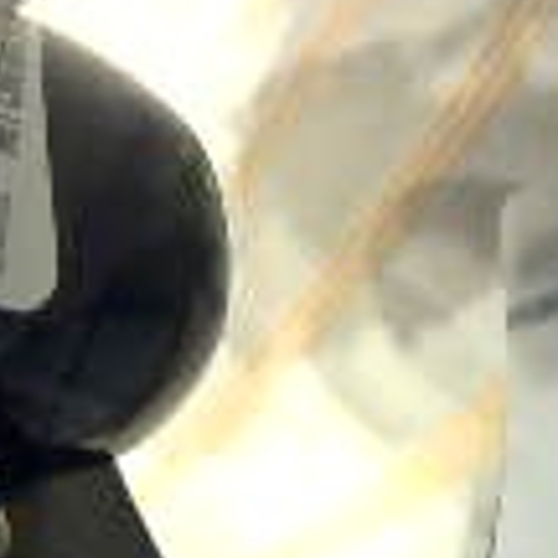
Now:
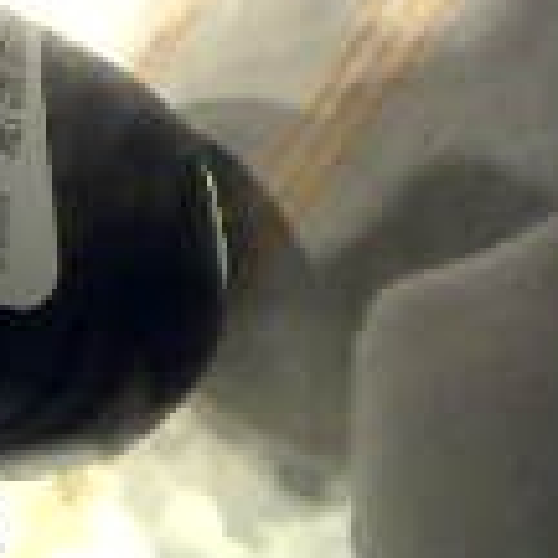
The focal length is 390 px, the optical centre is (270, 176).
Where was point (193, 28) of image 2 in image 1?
[345, 59]
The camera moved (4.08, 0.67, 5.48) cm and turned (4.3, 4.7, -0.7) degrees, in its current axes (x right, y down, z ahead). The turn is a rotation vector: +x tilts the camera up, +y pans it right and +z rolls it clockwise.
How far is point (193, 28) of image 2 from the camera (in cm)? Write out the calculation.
Match in image 1: (345, 59)
Lens distortion: too large to triangulate
Depth by eye ≈ 10.8 cm
